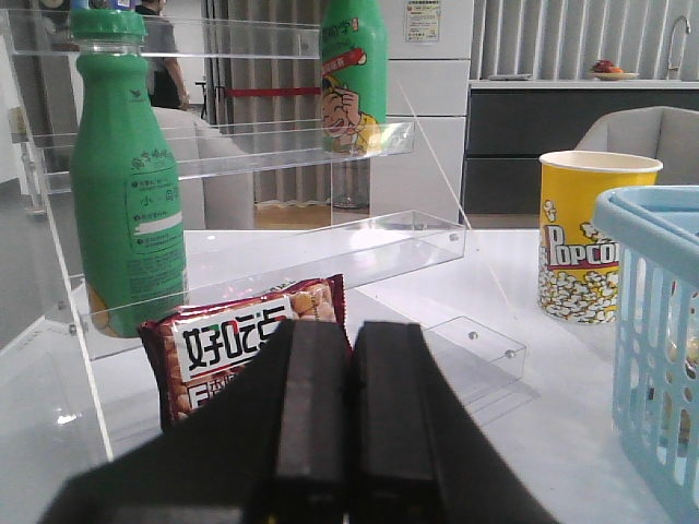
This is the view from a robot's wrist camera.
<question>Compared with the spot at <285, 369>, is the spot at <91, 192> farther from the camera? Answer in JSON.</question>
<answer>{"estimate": true}</answer>
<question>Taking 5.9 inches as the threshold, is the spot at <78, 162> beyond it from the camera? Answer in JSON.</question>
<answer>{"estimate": true}</answer>
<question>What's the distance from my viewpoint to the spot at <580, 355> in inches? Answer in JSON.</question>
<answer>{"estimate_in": 21.2}</answer>
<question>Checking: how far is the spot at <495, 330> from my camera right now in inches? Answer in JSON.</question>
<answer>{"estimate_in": 23.3}</answer>
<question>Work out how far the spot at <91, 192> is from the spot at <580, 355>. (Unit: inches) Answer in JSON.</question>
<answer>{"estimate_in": 18.3}</answer>
